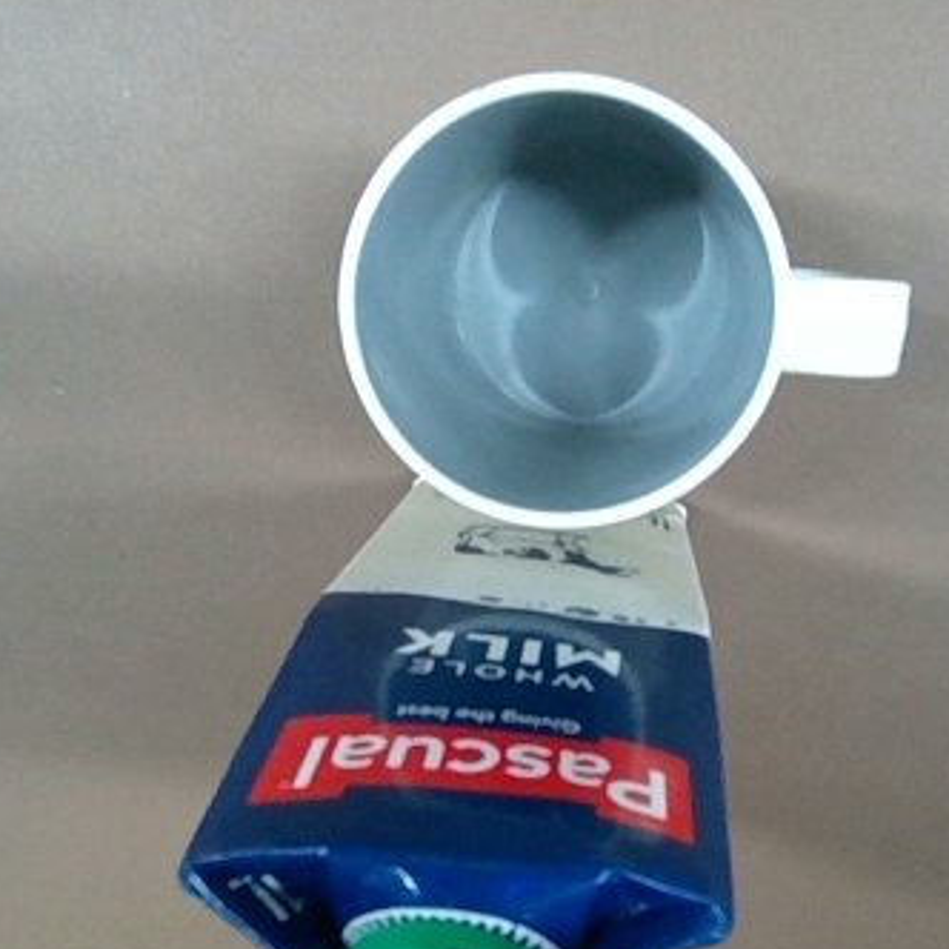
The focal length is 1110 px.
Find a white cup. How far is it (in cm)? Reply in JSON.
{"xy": [578, 312], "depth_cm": 29.4}
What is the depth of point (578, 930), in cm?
12.7
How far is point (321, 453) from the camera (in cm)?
31.6
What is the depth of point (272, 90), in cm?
28.8
